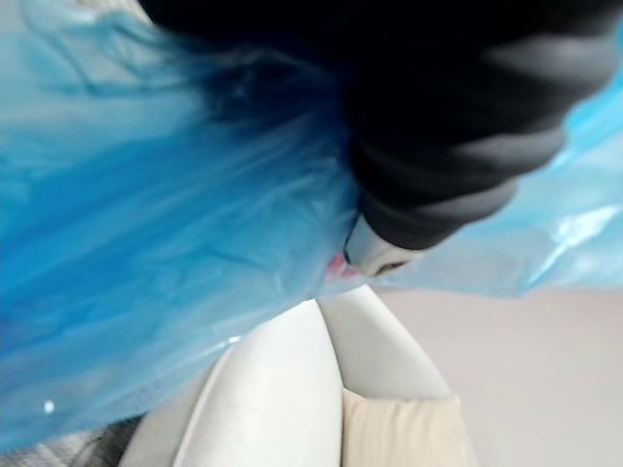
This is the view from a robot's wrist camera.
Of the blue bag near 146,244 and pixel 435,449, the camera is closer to the blue bag near 146,244.
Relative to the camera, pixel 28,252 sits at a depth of 3.0 in.
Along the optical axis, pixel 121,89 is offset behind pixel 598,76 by 1.0 in.
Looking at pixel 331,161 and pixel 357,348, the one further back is pixel 357,348.
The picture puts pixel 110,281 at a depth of 3.3 in.
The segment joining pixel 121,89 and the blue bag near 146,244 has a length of 1.5 in.
